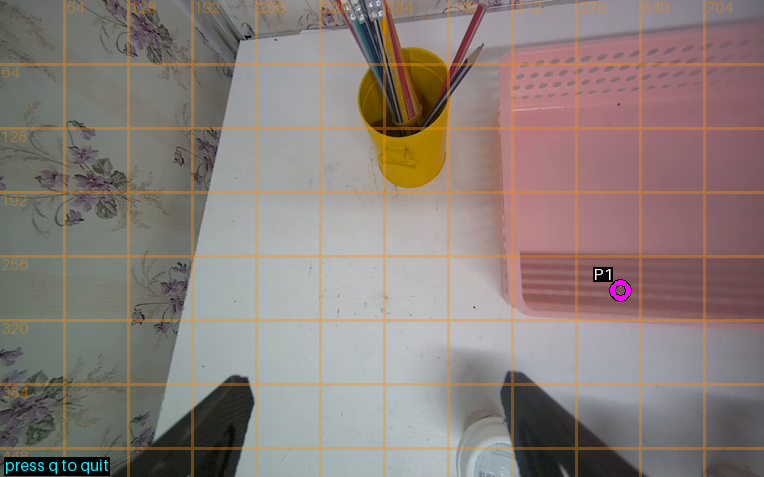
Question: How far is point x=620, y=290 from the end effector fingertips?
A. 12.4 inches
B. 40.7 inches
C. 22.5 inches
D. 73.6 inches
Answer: A

